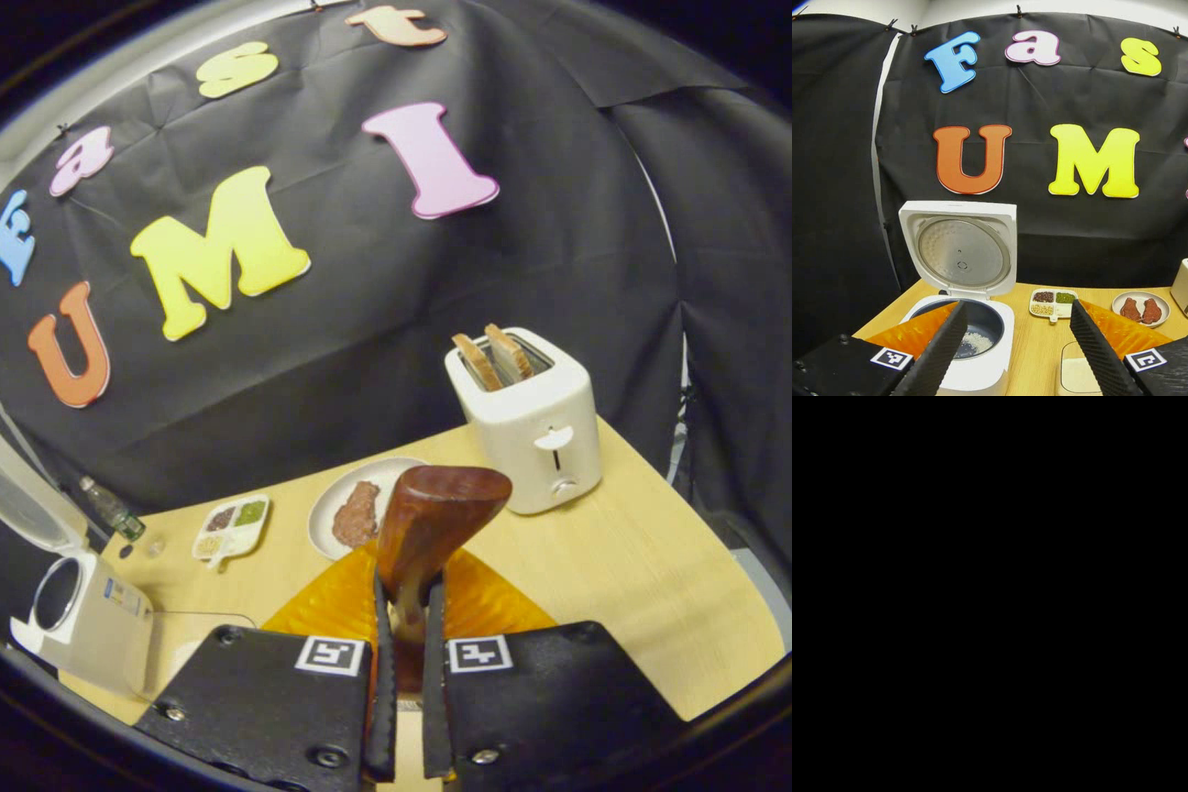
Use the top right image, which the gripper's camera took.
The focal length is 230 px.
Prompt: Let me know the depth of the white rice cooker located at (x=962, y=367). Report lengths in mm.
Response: The white rice cooker located at (x=962, y=367) sits about 239 millimetres away.

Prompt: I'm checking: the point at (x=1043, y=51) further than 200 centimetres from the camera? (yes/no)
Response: no

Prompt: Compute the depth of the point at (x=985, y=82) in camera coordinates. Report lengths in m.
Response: I'd estimate 0.770 metres.

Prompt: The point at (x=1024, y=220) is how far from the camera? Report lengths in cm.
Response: Approximately 77.9 centimetres.

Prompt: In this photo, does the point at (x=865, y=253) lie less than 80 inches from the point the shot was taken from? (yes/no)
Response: yes

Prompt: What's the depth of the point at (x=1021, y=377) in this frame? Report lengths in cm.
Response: Its depth is about 31.2 centimetres.

